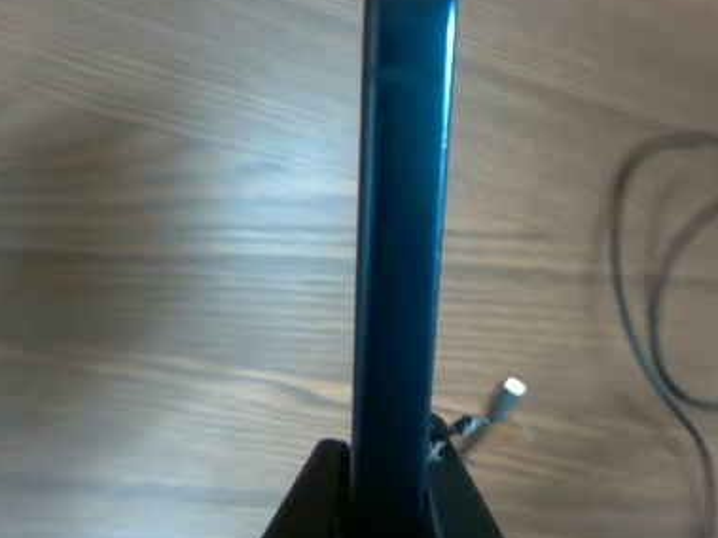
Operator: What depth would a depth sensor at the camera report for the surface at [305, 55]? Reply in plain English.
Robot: The estimated depth of the surface at [305, 55] from the camera is 35.2 cm.
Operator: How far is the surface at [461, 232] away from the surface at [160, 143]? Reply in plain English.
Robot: In the real scene, the surface at [461, 232] and the surface at [160, 143] are separated by 18.9 cm, point to point.
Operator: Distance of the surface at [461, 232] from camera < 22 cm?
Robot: No
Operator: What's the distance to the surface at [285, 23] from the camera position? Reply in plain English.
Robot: In this image, the depth of the surface at [285, 23] is roughly 34.6 cm.
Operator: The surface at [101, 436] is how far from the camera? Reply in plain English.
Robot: As far as I can tell, the surface at [101, 436] is 33.9 cm from the camera.
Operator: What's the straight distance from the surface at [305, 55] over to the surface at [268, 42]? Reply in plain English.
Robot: The surface at [268, 42] lies at a distance from the surface at [305, 55] of about 2.3 cm.
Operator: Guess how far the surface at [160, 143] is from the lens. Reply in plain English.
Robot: The distance from the camera to the surface at [160, 143] comes out to 33.2 cm.
